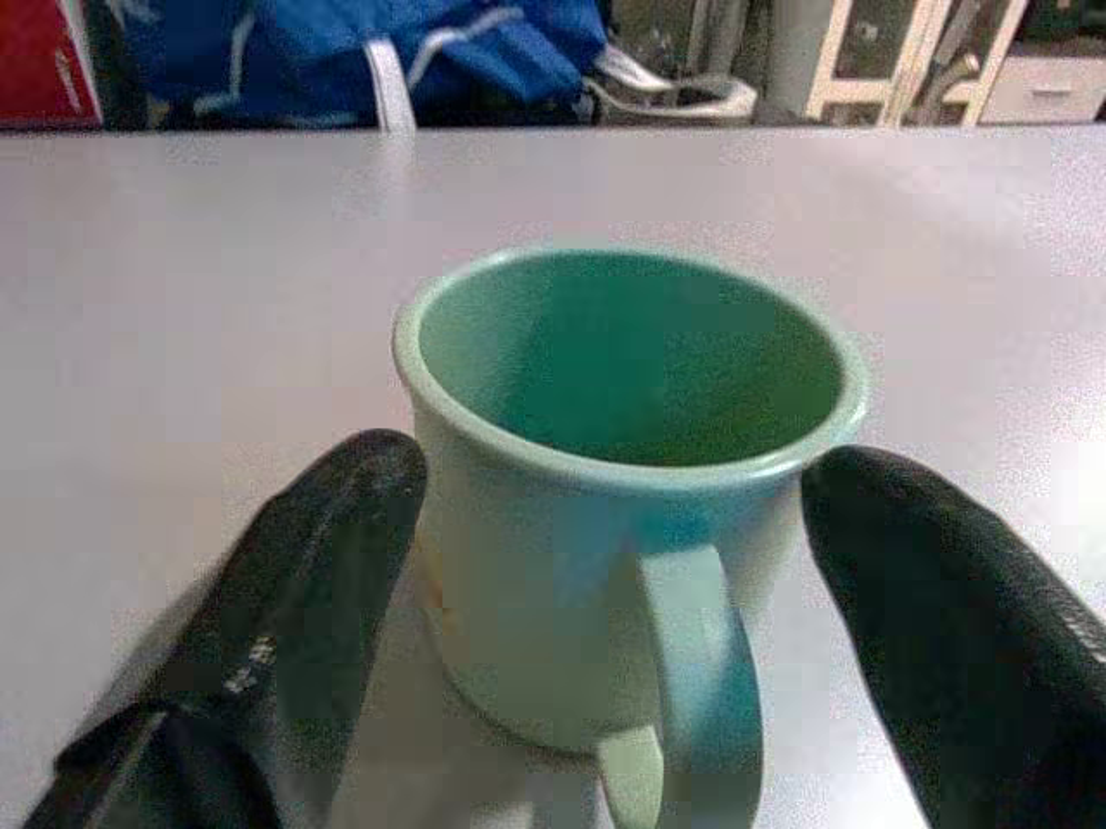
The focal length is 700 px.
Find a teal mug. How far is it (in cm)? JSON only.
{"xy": [624, 406], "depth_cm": 17.5}
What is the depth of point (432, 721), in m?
0.145
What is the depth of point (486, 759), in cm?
14.0
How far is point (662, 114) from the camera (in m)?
0.596
